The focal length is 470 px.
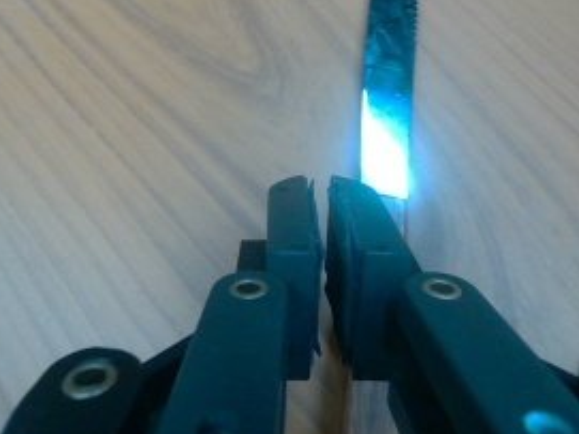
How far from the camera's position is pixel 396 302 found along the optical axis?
0.075m

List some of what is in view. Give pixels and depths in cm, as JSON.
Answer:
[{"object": "serrated blade", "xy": [389, 86], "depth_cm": 13.8}]

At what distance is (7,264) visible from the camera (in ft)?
0.391

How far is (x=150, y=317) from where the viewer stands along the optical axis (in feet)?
0.383

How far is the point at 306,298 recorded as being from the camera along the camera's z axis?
77 millimetres

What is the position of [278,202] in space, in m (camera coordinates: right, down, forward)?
(-0.002, -0.003, 0.090)

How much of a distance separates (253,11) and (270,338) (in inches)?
4.59

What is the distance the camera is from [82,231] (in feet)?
0.401

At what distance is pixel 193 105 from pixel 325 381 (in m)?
0.084

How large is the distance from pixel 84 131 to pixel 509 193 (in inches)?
4.77

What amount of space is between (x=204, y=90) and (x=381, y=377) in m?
0.094

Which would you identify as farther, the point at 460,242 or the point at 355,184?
the point at 460,242

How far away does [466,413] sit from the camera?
54 mm

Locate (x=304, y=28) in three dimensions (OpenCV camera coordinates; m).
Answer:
(0.005, -0.059, 0.143)

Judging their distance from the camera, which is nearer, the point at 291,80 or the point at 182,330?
the point at 182,330

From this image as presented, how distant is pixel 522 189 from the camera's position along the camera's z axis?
13.0cm

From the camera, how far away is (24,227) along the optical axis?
0.122 m

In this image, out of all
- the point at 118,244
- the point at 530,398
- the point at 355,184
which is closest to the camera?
the point at 530,398
